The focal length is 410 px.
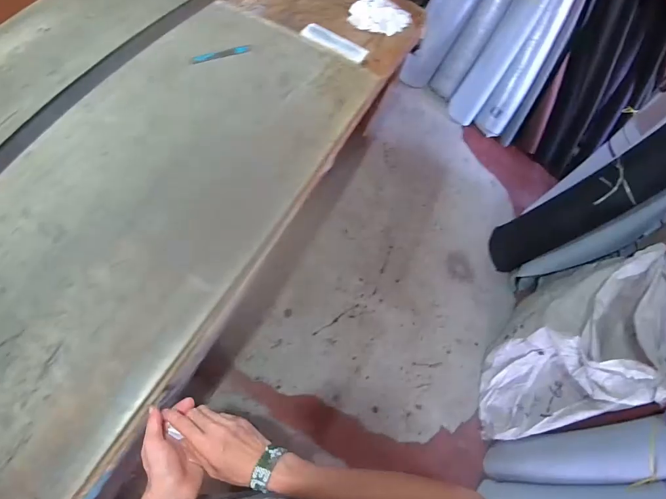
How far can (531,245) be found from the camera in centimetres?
173.4

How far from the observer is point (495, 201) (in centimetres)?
205.2

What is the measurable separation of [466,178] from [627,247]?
952mm

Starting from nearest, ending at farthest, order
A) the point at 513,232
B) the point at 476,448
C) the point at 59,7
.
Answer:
1. the point at 59,7
2. the point at 476,448
3. the point at 513,232

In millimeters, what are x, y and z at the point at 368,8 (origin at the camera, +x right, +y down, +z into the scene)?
(141, -742, 1098)

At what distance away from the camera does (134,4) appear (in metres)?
0.864

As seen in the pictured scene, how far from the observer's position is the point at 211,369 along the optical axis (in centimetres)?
129.1

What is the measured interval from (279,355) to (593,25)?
243.2 centimetres

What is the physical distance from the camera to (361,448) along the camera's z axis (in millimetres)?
1363

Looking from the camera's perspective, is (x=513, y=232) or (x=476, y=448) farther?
(x=513, y=232)

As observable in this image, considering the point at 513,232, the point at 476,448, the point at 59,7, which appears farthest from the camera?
the point at 513,232

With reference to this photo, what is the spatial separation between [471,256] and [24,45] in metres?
1.909

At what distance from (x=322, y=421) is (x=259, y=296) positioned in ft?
1.701

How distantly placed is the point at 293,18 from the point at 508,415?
1592mm

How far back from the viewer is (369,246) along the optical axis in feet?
5.612

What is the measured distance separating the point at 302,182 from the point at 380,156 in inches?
48.43

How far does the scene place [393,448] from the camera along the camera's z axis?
4.626 ft

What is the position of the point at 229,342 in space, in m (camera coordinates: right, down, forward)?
(-0.349, 0.322, 1.332)

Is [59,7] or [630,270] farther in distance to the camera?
[630,270]

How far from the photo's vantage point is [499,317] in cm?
177.4

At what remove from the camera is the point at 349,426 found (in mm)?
1406

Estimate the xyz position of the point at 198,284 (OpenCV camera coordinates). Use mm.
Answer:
(-213, 58, 619)

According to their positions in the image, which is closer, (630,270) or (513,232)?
(630,270)
